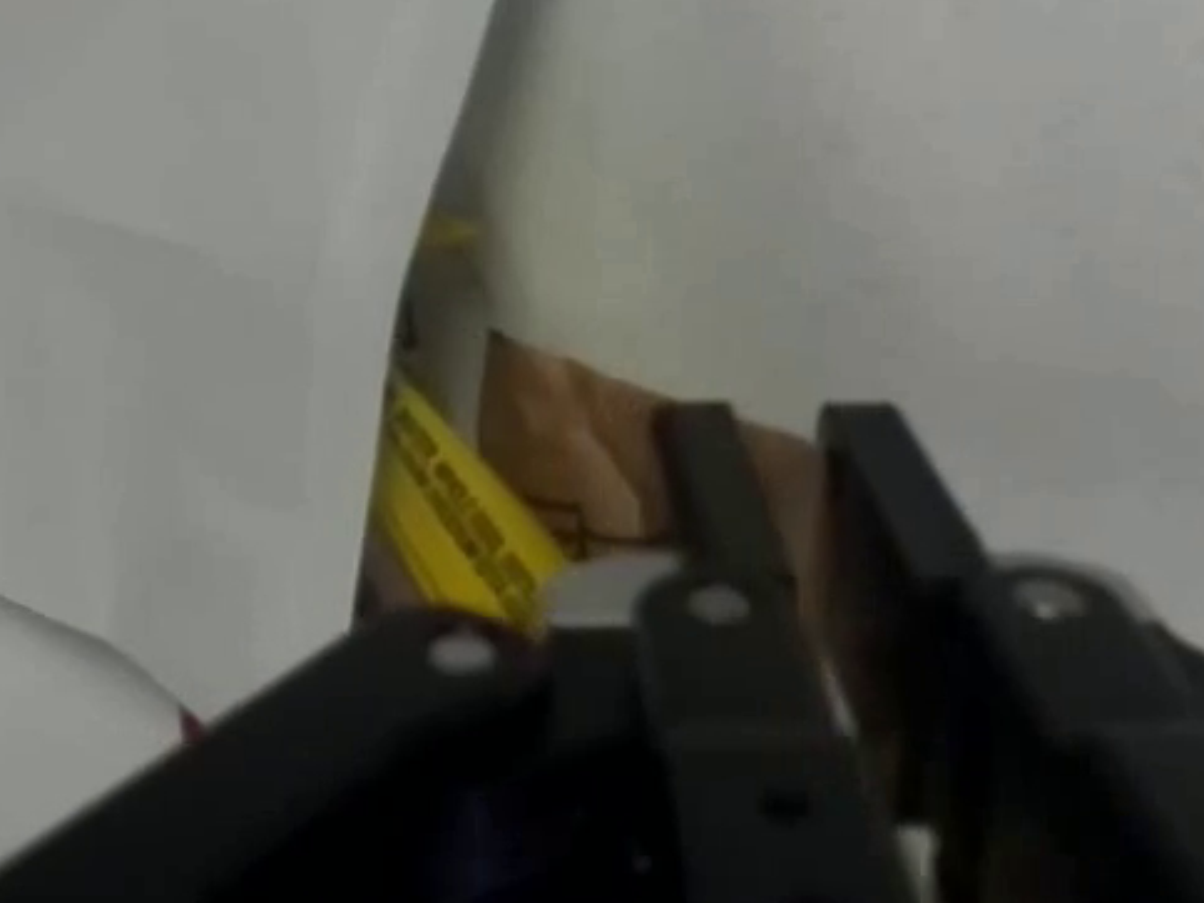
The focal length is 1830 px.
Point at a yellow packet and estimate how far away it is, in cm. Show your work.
Location: (466, 513)
Opposite edges: (399, 556), (493, 471)
Size in pixels = √((493 − 399)² + (556 − 471)²) = 127 px
True size ≈ 1.3 cm
Distance from the camera = focal length × true size / size in pixels = 1830 × 1.3 / 127 = 18.7 cm
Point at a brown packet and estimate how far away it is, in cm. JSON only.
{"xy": [568, 451], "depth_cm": 18.2}
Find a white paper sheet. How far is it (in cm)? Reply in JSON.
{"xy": [145, 55], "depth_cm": 22.2}
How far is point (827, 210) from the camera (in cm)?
18.0
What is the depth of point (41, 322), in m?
0.232
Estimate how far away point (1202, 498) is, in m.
0.161
